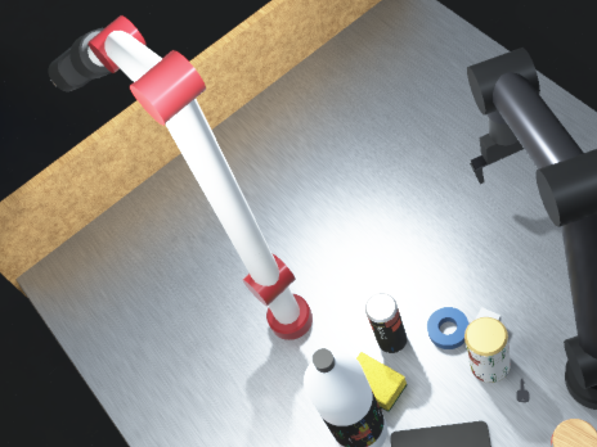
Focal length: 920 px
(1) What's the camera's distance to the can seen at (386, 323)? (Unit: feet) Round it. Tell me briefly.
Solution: About 5 ft.
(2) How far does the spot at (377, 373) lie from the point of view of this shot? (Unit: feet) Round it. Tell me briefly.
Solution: Close to 5 ft.
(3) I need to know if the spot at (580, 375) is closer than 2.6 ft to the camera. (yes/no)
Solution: No.
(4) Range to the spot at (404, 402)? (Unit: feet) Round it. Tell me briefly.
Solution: 5 ft from the camera.
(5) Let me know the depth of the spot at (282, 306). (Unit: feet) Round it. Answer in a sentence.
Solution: It's roughly 5 ft from the lens.
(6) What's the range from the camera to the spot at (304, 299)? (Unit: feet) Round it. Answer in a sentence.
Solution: It's 5 ft away.
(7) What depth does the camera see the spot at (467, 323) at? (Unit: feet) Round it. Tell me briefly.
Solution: About 5 ft from the camera.
